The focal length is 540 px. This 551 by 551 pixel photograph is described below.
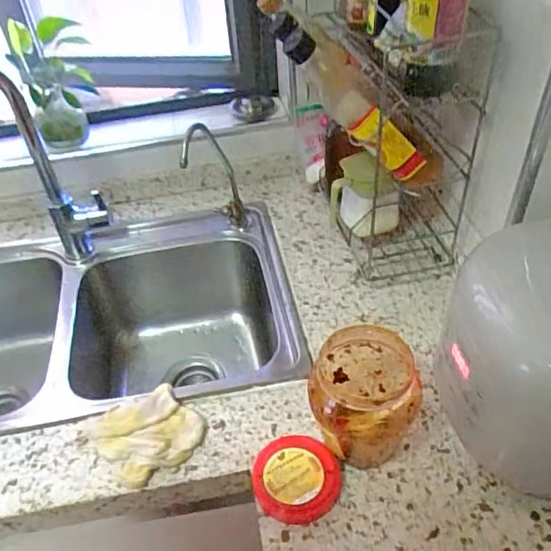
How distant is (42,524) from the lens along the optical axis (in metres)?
0.607

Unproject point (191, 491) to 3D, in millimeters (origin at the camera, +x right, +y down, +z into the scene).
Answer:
(-97, 249, 615)

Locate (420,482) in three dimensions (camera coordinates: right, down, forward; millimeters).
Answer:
(157, 225, 586)

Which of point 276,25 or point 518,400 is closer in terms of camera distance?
point 518,400

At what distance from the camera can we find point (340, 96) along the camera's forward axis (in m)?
0.691

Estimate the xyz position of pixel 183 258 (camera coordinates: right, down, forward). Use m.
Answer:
(-0.162, -0.029, 0.948)

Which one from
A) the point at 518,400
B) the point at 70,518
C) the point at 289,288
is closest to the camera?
the point at 518,400

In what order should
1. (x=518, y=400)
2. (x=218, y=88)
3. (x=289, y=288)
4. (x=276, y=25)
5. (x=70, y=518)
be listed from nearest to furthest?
1. (x=518, y=400)
2. (x=70, y=518)
3. (x=276, y=25)
4. (x=289, y=288)
5. (x=218, y=88)

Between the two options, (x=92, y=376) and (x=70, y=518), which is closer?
(x=70, y=518)

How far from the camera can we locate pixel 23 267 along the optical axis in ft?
3.377

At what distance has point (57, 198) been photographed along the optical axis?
847 mm

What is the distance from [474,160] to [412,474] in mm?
384

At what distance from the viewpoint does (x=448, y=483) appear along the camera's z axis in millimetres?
586

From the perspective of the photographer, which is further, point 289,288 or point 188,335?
point 188,335

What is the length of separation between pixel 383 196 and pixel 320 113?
20.2 cm

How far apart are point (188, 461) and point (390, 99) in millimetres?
478

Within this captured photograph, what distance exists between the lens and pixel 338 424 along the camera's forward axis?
0.536 m

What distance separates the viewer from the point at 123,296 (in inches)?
38.10

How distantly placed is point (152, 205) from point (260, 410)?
19.57 inches

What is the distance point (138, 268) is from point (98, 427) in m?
0.364

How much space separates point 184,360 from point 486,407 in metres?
0.599

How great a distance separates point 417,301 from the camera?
0.788 m

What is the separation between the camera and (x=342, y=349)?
23.83 inches
